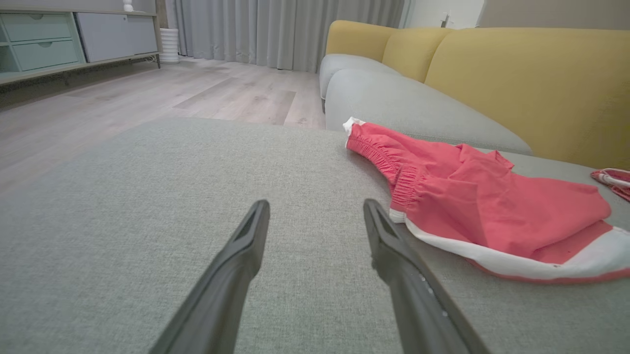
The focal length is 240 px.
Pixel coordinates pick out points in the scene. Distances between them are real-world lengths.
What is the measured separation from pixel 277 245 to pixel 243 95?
1.982 m

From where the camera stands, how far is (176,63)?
2.747 meters

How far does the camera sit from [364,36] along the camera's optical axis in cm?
241.1

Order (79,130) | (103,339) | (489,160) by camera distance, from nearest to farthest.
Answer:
(103,339) → (489,160) → (79,130)

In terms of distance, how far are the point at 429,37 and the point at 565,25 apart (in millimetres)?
737

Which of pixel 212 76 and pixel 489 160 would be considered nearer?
pixel 489 160

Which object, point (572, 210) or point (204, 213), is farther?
point (572, 210)

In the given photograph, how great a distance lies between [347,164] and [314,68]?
11.406 ft

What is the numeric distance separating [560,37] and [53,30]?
2463 mm

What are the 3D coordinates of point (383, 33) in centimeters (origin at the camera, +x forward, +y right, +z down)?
(237.5, 68.7, -156.5)

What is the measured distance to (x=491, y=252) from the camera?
0.179 metres

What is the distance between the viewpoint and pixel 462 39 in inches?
46.62

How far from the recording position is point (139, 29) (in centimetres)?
201.9

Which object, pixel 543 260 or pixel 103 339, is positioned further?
pixel 543 260

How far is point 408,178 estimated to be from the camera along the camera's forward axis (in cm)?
21.1

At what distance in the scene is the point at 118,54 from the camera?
72.30 inches

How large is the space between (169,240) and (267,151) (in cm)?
17.5

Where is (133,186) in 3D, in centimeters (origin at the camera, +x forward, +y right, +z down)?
(23.5, -18.0, -0.2)

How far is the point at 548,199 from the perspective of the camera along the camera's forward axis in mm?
268

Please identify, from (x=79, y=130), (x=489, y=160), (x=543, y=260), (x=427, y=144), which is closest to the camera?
(x=543, y=260)

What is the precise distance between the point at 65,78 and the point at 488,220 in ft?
8.267

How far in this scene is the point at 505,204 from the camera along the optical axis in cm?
25.2

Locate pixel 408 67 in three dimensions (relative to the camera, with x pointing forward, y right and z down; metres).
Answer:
(1.760, 0.697, -0.902)
